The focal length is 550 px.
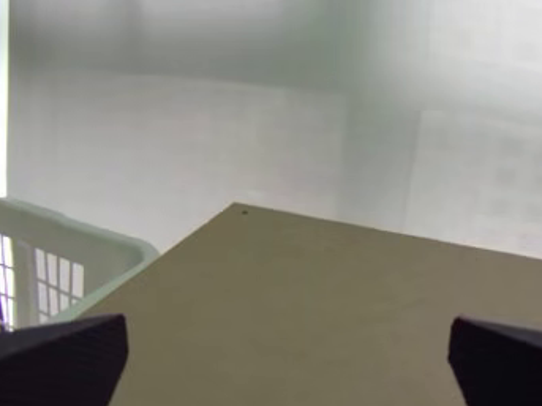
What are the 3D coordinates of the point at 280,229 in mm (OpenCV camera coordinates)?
(10, 27, 553)

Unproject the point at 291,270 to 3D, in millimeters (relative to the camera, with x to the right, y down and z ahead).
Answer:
(18, 58, 466)

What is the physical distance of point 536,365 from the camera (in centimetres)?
7.5

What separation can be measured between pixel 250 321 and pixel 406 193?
0.291 meters

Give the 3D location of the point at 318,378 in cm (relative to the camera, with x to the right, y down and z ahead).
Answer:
(2.9, 10.8, 32.4)

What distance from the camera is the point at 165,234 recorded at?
714mm

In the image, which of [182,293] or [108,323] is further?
[182,293]

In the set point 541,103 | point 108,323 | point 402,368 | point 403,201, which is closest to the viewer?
point 108,323

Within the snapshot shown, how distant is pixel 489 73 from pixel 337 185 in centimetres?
21.4

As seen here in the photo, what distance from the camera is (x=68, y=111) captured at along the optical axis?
0.708m

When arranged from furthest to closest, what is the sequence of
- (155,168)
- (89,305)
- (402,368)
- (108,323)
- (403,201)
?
(155,168) > (403,201) > (89,305) > (402,368) > (108,323)

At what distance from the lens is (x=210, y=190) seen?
67.5cm

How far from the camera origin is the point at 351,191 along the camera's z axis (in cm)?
62.1

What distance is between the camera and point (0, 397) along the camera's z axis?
6.3 cm

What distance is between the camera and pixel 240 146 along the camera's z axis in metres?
0.647

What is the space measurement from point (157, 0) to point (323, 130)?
259mm

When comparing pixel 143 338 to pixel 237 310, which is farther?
pixel 237 310

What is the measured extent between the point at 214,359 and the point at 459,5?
1.419ft

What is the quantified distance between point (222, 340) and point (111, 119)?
427mm

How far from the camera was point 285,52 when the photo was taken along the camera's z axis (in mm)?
600

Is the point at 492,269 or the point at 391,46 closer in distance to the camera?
the point at 492,269

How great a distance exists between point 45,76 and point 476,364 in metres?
0.736

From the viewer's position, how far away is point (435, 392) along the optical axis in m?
0.313
